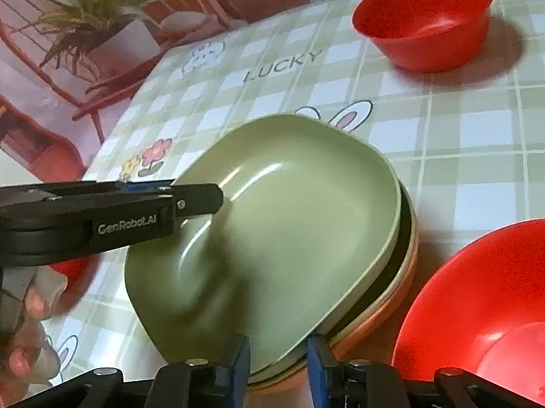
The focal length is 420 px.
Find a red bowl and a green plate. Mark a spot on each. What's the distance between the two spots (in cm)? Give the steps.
Red bowl: at (428, 19), depth ≈ 31.1 cm
Green plate: at (300, 236), depth ≈ 21.4 cm
Gap in the image plane ≈ 22.7 cm
Depth gap = 31.1 - 21.4 = 9.7 cm
Straight-line distance = sqrt(gap in the image plane^2 + depth gap^2) = sqrt(22.7^2 + 9.7^2) = 24.7 cm
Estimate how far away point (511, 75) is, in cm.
24.9
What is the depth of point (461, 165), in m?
0.236
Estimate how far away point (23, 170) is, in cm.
98.0
